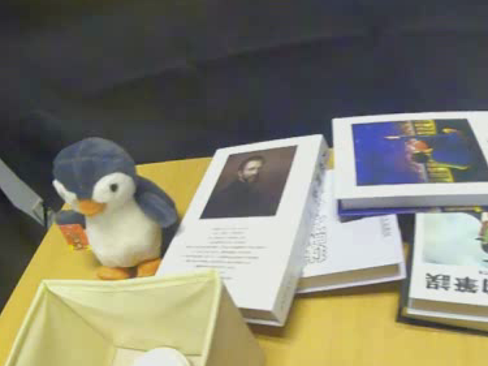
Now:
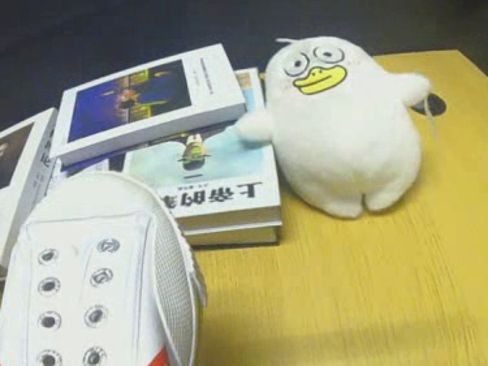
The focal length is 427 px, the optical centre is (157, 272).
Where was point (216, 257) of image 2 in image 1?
[487, 343]
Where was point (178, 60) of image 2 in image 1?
[465, 119]
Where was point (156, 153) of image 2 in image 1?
[451, 223]
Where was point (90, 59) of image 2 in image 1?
[348, 84]
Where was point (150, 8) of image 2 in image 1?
[424, 47]
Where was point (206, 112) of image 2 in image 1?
out of view
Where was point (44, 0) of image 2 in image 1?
[316, 9]
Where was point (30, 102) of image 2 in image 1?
[269, 114]
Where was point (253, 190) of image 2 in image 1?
out of view
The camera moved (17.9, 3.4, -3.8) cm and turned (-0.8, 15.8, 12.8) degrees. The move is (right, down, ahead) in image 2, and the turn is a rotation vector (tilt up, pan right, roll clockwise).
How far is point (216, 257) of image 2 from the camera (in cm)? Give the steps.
Same point in image 1: (487, 343)
Lens distortion: too large to triangulate
Depth ≈ 46.2 cm
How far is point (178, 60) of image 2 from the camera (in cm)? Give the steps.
Same point in image 1: (465, 119)
Lens distortion: too large to triangulate
Depth ≈ 53.3 cm
